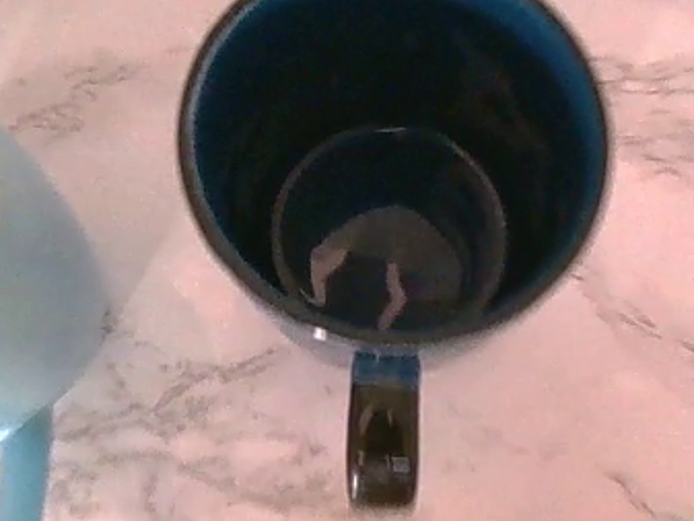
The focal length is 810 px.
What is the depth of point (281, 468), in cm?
23.6
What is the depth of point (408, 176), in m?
0.25
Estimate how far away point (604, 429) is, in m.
0.24
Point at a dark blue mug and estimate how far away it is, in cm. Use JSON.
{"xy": [392, 118], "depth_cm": 23.7}
